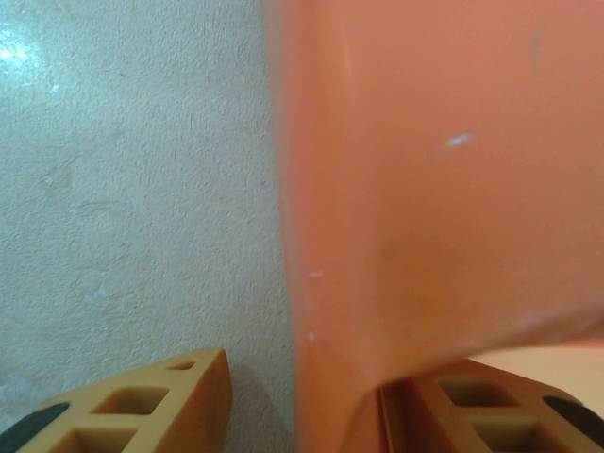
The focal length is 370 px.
Tell me if pixel (557, 109) is nearer to the camera than 11 inches.
Answer: yes
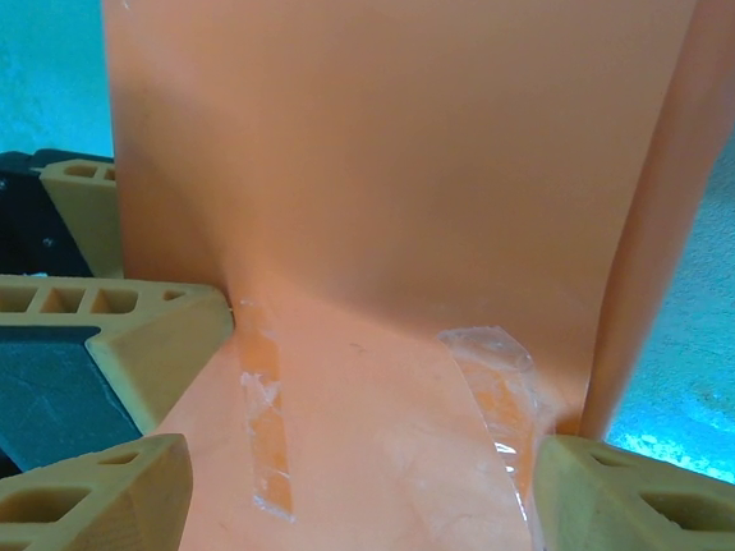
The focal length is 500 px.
Tell me if pixel (734, 325) is nearer to the camera than 10 inches.
Answer: yes
